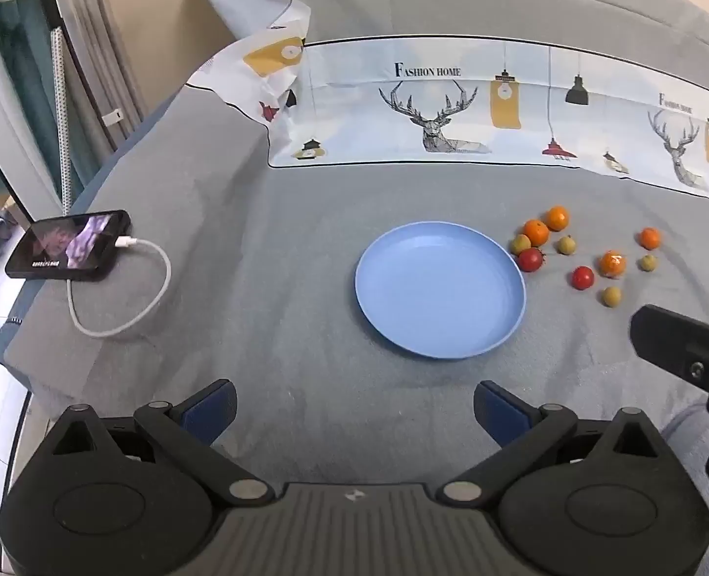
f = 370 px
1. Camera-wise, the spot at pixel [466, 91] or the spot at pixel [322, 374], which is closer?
spot at pixel [322, 374]
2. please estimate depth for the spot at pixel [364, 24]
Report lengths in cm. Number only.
53.9
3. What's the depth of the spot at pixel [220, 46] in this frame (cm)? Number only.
71.1
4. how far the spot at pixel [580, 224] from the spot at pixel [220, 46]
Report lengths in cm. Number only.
87.1
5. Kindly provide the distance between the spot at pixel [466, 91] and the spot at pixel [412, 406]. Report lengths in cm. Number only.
58.7
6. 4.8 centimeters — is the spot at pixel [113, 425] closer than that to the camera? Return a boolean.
false
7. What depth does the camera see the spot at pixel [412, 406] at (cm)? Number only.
33.6
